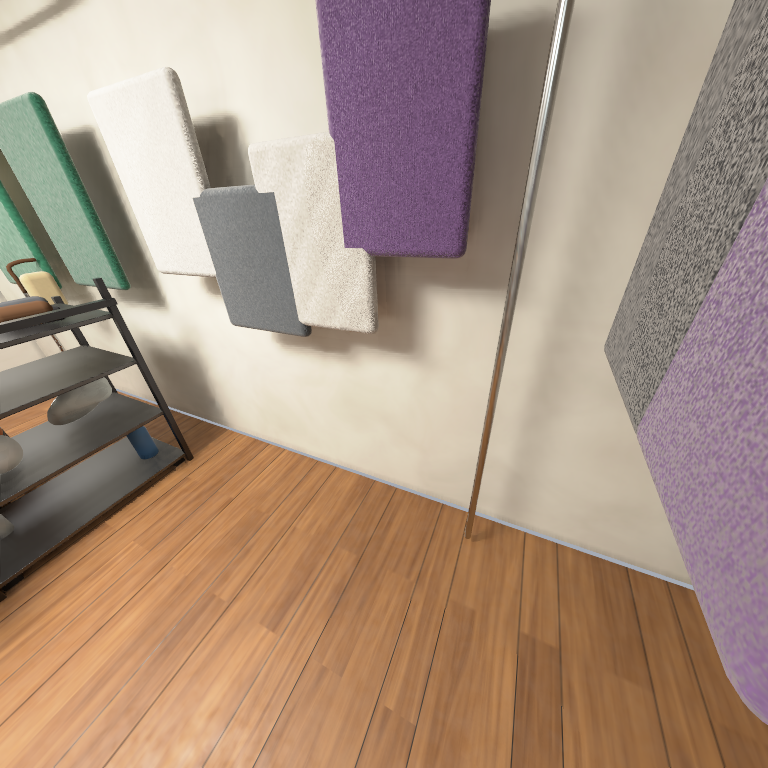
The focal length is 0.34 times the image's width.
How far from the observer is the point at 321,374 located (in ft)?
4.840

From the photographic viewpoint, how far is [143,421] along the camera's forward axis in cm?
158.9

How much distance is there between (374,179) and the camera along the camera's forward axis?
2.506ft

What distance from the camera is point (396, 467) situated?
1.580 m

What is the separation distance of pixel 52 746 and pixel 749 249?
1.857 metres

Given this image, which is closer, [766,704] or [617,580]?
[766,704]

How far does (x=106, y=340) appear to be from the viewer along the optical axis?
2.287m

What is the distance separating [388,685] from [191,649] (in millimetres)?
709

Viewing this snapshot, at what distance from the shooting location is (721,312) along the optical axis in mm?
268

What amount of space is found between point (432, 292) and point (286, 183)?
554mm

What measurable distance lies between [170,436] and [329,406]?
1.328 m

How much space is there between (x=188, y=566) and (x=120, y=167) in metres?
1.627

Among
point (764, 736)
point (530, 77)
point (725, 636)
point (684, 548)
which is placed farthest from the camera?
point (764, 736)

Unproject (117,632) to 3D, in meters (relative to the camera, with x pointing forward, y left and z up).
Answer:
(1.113, 0.997, -0.930)

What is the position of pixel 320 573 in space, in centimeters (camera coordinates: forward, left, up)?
(126.5, 27.0, -80.6)

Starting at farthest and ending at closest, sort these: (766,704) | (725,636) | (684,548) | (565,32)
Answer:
(565,32), (684,548), (725,636), (766,704)

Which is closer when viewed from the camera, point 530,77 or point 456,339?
point 530,77

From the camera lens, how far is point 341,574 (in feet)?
4.127

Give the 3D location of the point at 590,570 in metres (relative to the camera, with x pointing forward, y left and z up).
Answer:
(1.235, -0.858, -0.775)

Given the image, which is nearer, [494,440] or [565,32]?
[565,32]

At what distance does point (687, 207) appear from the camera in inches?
14.62

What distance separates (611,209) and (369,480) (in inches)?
59.24

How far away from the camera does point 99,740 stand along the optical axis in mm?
885
